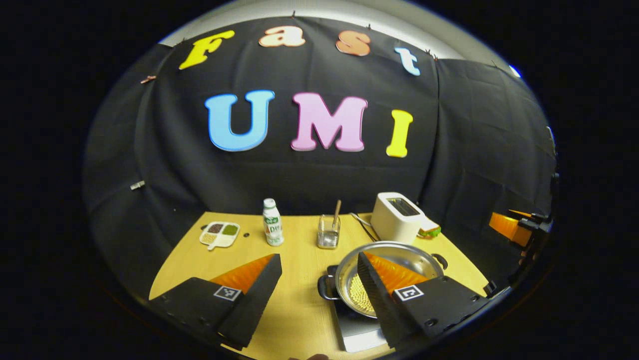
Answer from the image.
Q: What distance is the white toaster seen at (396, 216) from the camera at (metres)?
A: 0.487 m.
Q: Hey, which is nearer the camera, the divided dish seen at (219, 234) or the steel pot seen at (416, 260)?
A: The steel pot.
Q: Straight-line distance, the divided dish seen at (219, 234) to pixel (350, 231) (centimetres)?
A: 55.7 cm.
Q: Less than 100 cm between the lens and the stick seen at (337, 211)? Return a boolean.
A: True
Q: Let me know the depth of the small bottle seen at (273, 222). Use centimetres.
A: 50.9 cm.
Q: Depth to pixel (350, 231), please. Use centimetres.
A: 65.6 cm.
